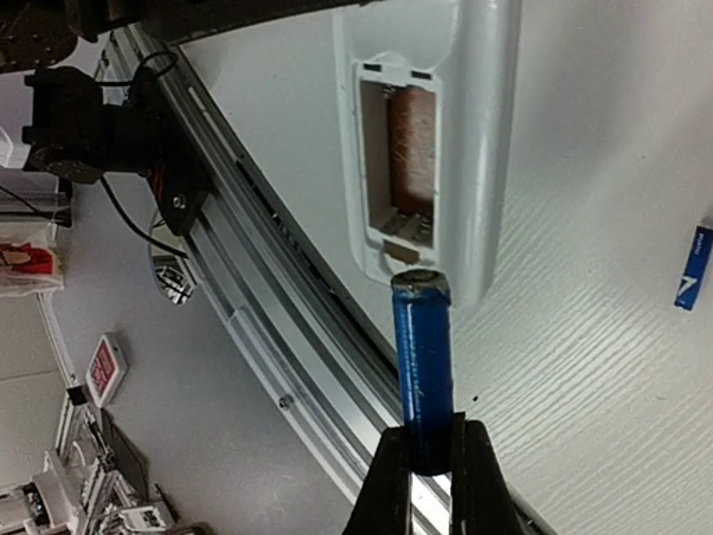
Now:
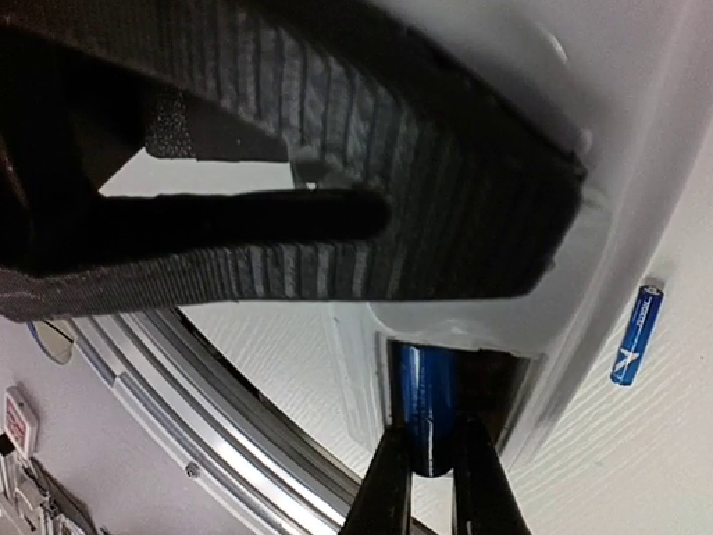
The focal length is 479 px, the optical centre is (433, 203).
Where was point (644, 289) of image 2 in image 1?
[701, 227]
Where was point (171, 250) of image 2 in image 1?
moved
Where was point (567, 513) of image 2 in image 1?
[631, 454]
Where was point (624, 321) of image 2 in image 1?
[687, 255]
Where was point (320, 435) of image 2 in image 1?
hidden
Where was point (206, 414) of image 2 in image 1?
[317, 345]
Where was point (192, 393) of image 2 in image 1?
[310, 324]
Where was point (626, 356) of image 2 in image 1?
[686, 281]
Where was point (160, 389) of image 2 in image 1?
[278, 322]
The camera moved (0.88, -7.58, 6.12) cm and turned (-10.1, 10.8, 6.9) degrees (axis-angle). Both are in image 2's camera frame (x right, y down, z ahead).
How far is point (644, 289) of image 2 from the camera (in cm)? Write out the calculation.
Match in image 1: (701, 227)
Lens distortion: too large to triangulate
Depth by eye ≈ 17.2 cm
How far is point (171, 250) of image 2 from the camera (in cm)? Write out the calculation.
Match in image 1: it moved, so can't triangulate
Depth by eye ≈ 4.5 cm
